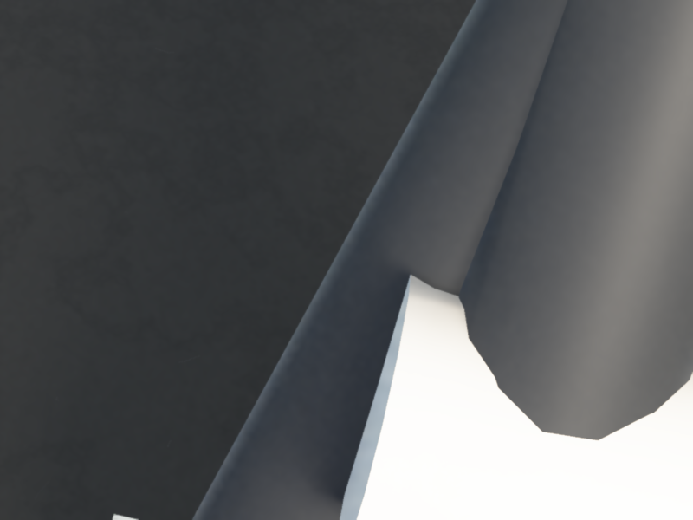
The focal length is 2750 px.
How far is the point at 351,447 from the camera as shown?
0.56 metres

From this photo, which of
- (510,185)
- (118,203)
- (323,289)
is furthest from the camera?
(118,203)

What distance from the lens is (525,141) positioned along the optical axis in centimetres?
50.4

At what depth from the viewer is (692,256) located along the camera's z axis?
503mm

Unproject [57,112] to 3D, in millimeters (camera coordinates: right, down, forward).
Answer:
(-82, -42, 780)

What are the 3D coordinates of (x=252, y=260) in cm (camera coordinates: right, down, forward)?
(-2.6, 0.0, 76.3)

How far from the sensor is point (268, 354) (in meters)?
0.75

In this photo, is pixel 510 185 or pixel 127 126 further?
pixel 127 126

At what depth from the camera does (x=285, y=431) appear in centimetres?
57.5

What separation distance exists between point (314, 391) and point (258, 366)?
0.589 feet

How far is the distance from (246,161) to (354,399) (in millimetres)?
234

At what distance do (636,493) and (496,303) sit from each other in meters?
0.04

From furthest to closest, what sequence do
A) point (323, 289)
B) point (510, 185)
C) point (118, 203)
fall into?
point (118, 203) > point (323, 289) > point (510, 185)

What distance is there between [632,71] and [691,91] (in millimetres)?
11

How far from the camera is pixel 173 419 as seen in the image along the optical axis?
0.73 m

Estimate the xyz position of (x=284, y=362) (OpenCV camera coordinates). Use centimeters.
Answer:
(-1.3, 2.2, 58.1)

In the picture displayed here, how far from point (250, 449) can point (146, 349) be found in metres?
0.16

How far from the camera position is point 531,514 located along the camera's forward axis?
1.710ft

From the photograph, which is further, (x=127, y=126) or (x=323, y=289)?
(x=127, y=126)

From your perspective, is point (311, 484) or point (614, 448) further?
point (311, 484)

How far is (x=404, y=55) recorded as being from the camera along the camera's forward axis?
0.82 metres

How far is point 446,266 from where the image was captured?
1.736 ft

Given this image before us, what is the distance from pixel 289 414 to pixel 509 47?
10.9 centimetres
